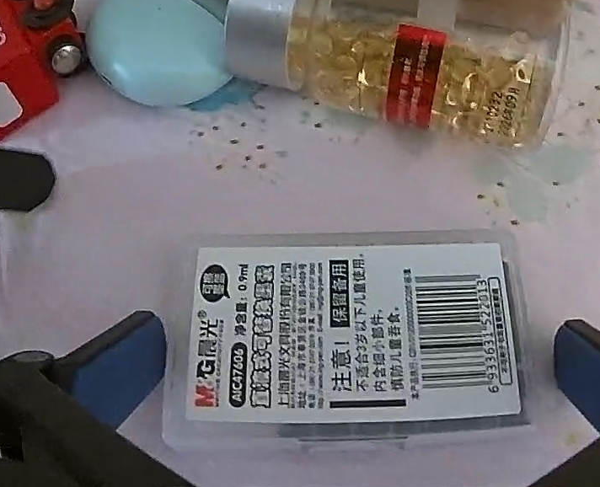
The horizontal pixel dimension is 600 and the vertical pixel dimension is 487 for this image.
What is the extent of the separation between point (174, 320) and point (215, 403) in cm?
2.8

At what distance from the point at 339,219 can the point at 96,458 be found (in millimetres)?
114

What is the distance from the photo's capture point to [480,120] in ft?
0.525

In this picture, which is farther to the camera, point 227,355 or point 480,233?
point 480,233

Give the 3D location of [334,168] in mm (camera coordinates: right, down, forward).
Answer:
(10, -21, 179)

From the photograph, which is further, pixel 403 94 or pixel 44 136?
pixel 44 136

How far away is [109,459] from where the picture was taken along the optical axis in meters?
0.068

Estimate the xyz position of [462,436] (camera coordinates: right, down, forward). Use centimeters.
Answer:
(3.8, 4.7, 14.2)

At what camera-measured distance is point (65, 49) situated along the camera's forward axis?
18.2 centimetres

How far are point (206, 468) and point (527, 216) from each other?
0.109m

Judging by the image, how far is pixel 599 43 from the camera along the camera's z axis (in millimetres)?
196

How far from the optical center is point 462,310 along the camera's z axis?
0.481ft

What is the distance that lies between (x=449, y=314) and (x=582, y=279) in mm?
43

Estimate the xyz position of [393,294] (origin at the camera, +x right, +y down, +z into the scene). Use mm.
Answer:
(22, 12, 150)

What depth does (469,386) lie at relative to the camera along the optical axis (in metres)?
0.138

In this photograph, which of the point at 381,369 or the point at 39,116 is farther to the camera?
the point at 39,116

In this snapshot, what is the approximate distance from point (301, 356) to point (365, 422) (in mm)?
21

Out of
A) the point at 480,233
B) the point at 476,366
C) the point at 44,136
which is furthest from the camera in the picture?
the point at 44,136

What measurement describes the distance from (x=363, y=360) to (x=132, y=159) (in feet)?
0.305

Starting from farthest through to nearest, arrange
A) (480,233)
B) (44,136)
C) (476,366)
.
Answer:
(44,136) → (480,233) → (476,366)

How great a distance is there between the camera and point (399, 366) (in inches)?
5.58

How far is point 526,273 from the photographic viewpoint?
0.160 meters

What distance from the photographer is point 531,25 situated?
186mm
